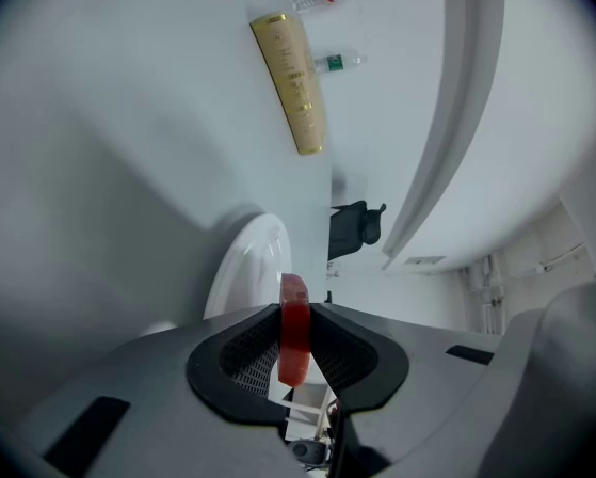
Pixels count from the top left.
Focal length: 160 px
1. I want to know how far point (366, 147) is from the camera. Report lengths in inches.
32.3 inches
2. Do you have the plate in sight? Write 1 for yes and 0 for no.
1
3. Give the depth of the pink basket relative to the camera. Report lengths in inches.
I'd need a view that shows the pink basket, and this one doesn't.
